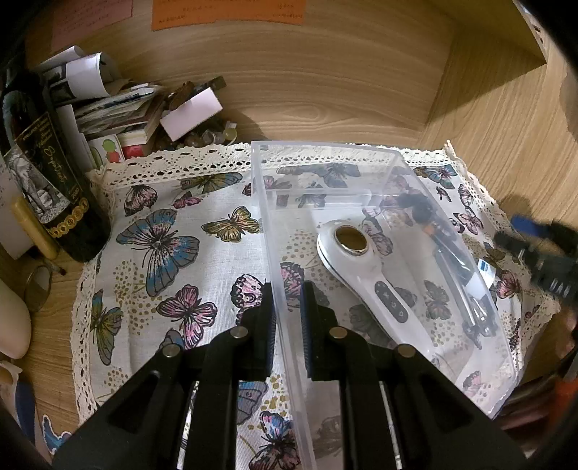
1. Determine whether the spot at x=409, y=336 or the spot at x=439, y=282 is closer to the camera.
the spot at x=409, y=336
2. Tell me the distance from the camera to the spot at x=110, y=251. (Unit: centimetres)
17.4 centimetres
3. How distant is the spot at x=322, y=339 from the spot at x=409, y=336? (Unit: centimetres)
11.8 centimetres
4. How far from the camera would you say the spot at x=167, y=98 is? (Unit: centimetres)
21.9 centimetres
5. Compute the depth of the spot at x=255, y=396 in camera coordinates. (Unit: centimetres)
12.3 centimetres
